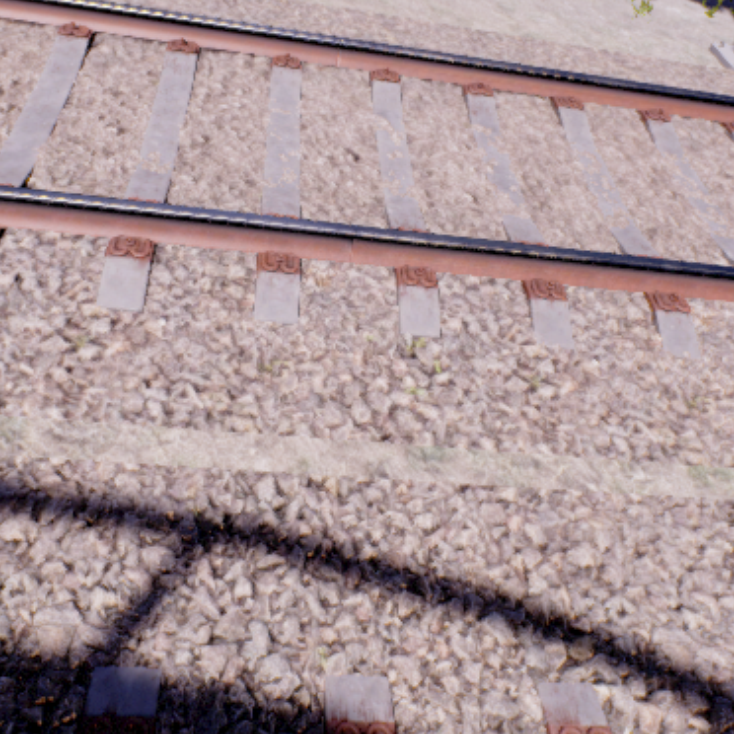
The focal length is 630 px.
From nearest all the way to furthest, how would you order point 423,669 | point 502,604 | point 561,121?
point 423,669 → point 502,604 → point 561,121

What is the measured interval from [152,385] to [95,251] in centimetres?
84

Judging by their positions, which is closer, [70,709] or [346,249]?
[70,709]

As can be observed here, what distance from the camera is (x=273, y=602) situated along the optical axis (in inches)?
99.6

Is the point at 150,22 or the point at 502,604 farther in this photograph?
the point at 150,22

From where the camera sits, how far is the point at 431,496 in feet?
9.85

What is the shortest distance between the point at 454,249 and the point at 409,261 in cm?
26

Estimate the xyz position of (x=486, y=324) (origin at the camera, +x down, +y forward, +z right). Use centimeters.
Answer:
(-26, 355, 65)

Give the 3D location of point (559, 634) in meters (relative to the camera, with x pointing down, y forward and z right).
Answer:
(1.01, 2.72, 0.73)

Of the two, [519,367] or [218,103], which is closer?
[519,367]

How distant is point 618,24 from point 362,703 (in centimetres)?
708

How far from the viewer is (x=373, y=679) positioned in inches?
96.1

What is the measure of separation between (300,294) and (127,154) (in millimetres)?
1475

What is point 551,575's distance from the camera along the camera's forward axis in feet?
9.45

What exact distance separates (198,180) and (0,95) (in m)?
1.48

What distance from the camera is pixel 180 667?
2.31m

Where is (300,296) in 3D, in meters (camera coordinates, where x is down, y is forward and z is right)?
(-0.39, 3.34, -0.36)

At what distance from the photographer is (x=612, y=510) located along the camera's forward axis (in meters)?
3.18

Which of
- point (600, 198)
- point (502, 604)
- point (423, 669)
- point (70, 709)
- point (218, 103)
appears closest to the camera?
point (70, 709)

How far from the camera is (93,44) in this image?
4.22 metres

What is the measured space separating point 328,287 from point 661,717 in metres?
2.26

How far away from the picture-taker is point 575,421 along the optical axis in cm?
342

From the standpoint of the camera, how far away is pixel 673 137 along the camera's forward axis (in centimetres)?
507
